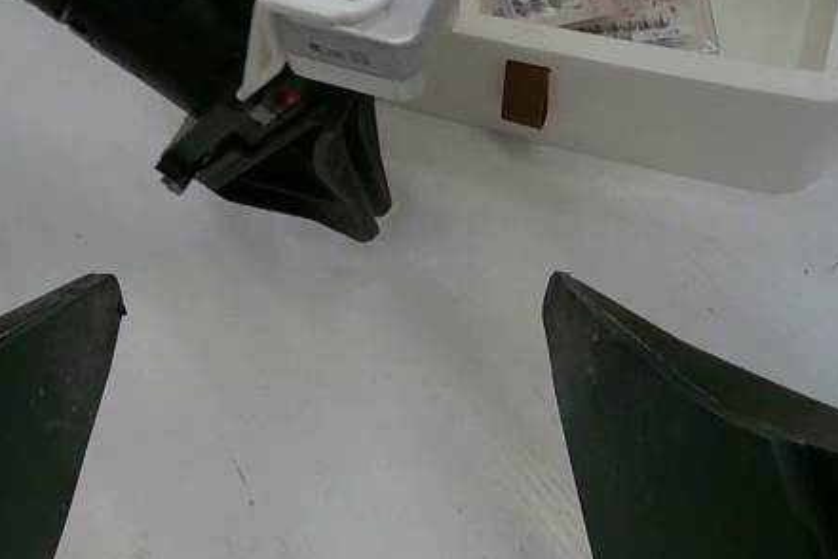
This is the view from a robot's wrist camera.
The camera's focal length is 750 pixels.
Q1. If we only count the gripper's forward direction, how far is the bottom drawer @ (x=755, y=116) from the fingertips? Tell me briefly.
A1. About 14.5cm.

Q2. Relative to the gripper, is the bottom drawer @ (x=755, y=116) on the left?
A2. No

